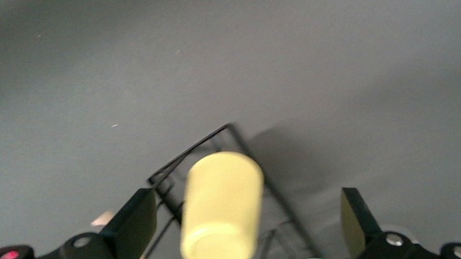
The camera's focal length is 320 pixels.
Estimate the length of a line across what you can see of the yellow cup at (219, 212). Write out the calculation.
Real span: about 6.9 cm
Edges: (183, 209), (260, 217)
Apparent span = sqrt((260 - 183)^2 + (217 - 209)^2) = 77 px
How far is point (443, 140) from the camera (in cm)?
36.7
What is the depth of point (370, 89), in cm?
36.8
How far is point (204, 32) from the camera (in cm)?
37.9
